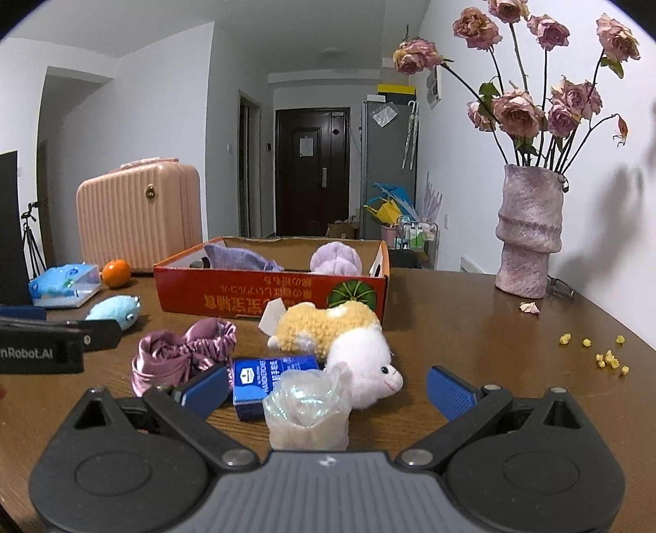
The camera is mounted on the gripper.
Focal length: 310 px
pixel column 355, row 304 z-depth: 0.30 m.
pixel column 433, row 206 z-depth: 2.11 m.
pixel column 563, row 469 z-depth: 0.04 m.
pixel column 153, row 105 z-depth: 2.29 m.
pixel column 354, row 189 z-depth: 4.62 m.
pixel column 322, row 428 z-depth: 0.16 m.
point-to-point distance pixel column 322, row 428–pixel column 153, row 105: 3.44 m.
